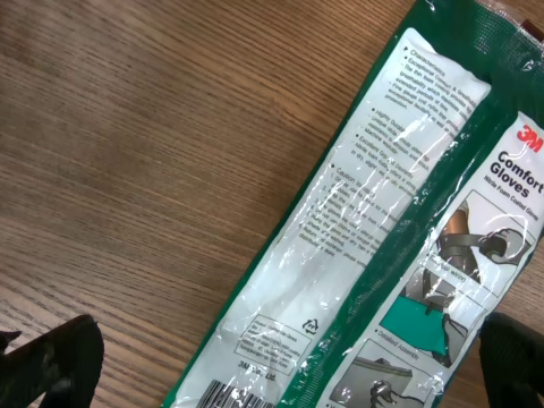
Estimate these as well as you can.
(1) what depth is the spot at pixel (x=197, y=66) at
a: 0.864 m
b: 0.396 m
c: 0.182 m
Solution: c
(2) Where along the depth axis is the spot at pixel (x=265, y=180), counting from the camera?
a: 0.087 m
b: 0.189 m
Solution: b
(3) What's the depth of the spot at pixel (x=408, y=245) in this frame?
a: 0.829 m
b: 0.393 m
c: 0.187 m
Solution: c
(4) Estimate how far from the lens the spot at pixel (x=169, y=163) is.
a: 0.339 m
b: 0.185 m
c: 0.055 m
d: 0.101 m
Solution: b
(5) What's the as-the-crow-flies distance from the spot at pixel (x=197, y=66) to the spot at pixel (x=355, y=146)?
a: 0.043 m
b: 0.086 m
Solution: b
(6) Is the spot at pixel (x=129, y=201) less than 0.3 m out from the lens?
a: Yes
b: No
Solution: a
(7) What's the camera depth reading for the spot at pixel (x=355, y=146)?
a: 0.380 m
b: 0.179 m
Solution: b
(8) If I'm looking through this camera, how far away is the spot at pixel (x=125, y=150)?
a: 0.032 m
b: 0.057 m
c: 0.182 m
d: 0.102 m
Solution: c
